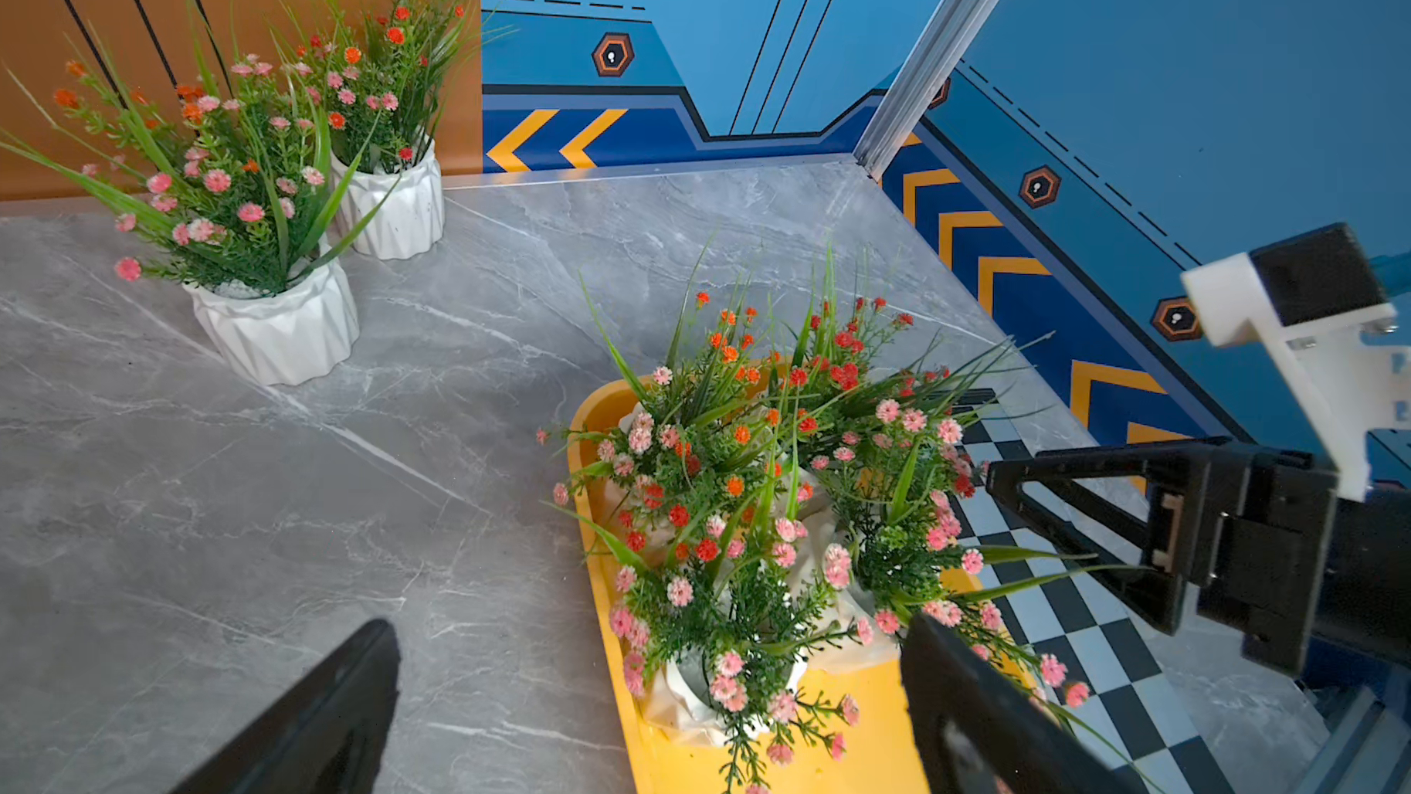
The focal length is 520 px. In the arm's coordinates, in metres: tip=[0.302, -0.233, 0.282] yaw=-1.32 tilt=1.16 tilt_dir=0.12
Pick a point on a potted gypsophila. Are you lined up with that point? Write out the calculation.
Potted gypsophila: pixel (234, 215)
Spot straight below the gripper: (528, 746)
Gap right in the picture ≈ -0.193 m
Gap up in the picture ≈ 0.203 m
Picture right, in the arm's axes = (cos(yaw), sin(yaw)) = (cos(-1.32), sin(-1.32)) = (0.248, -0.969)
Picture up, in the arm's axes = (-sin(yaw), cos(yaw)) = (0.969, 0.248)
Move = gap right × picture right + gap up × picture up = -0.193 × (0.248, -0.969) + 0.203 × (0.969, 0.248) = (0.149, 0.237) m
Target = tip + move = (0.302, -0.233) + (0.149, 0.237) = (0.451, 0.004) m
Distance to move = √(0.149² + 0.237²) = 0.280 m
Lined up (within 0.02 m)? 0.280 ≥ 0.02, so no
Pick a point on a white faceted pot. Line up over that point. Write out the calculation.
White faceted pot: pixel (280, 337)
Spot straight below the gripper: (528, 746)
Gap right in the picture ≈ -0.192 m
Gap up in the picture ≈ 0.199 m
Picture right, in the arm's axes = (cos(yaw), sin(yaw)) = (cos(-1.32), sin(-1.32)) = (0.248, -0.969)
Picture up, in the arm's axes = (-sin(yaw), cos(yaw)) = (0.969, 0.248)
Move = gap right × picture right + gap up × picture up = -0.192 × (0.248, -0.969) + 0.199 × (0.969, 0.248) = (0.145, 0.235) m
Target = tip + move = (0.302, -0.233) + (0.145, 0.235) = (0.447, 0.002) m
Distance to move = √(0.145² + 0.235²) = 0.276 m
Lined up before moving (within 0.02 m)? 0.276 ≥ 0.02, so no
